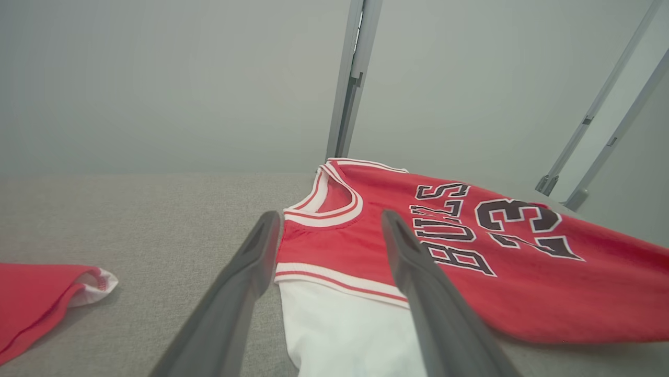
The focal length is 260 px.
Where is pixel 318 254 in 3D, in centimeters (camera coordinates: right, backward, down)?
(-1.3, -23.1, 6.5)

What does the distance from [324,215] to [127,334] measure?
0.185 m

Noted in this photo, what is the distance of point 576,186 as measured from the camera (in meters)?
0.957

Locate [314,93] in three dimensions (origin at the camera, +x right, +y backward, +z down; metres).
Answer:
(-0.043, -0.611, -0.206)

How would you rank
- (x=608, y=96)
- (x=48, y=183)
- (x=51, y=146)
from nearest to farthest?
1. (x=48, y=183)
2. (x=51, y=146)
3. (x=608, y=96)

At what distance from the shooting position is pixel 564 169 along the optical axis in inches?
38.96

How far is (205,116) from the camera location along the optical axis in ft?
1.813

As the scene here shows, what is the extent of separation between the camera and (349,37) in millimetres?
575

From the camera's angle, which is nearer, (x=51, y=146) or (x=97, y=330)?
(x=97, y=330)

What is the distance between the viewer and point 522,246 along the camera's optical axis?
9.73 inches

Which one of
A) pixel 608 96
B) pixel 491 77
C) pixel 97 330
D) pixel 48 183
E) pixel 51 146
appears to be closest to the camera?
pixel 97 330

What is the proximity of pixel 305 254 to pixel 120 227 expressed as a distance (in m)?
0.179

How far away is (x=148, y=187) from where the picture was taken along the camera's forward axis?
1.034 ft

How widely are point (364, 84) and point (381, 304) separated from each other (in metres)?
0.558

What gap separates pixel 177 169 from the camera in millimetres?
589

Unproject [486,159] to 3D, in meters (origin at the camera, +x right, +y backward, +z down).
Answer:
(0.527, -0.882, -0.073)

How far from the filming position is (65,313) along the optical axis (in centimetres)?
16.1

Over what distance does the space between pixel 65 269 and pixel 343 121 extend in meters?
0.600

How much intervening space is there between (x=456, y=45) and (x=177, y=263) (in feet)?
2.444

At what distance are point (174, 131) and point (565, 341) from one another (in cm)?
67.0

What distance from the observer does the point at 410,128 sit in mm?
742

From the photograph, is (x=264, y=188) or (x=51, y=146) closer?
(x=264, y=188)

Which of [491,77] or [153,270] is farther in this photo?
[491,77]
